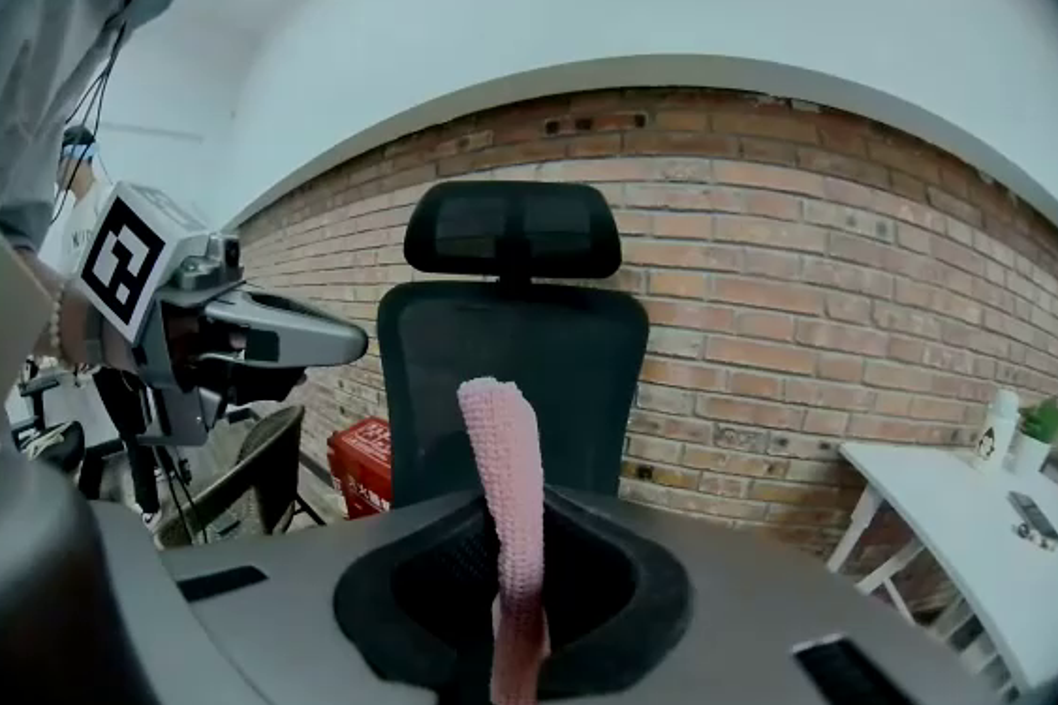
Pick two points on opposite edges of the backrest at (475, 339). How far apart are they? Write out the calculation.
True size ≈ 52.7 cm
Edges: (381, 346), (647, 329)
Apparent size = √((647 − 381)² + (346 − 329)²) = 267 px
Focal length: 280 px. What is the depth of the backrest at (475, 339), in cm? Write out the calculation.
Depth = focal length × true size ÷ apparent size = 280 × 52.7 ÷ 267 = 55.3 cm
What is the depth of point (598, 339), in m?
0.533
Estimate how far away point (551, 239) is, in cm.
46.0
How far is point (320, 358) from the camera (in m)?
0.163
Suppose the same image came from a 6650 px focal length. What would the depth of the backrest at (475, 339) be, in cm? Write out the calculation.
Depth = focal length × true size ÷ apparent size = 6650 × 52.7 ÷ 267 = 1312.6 cm
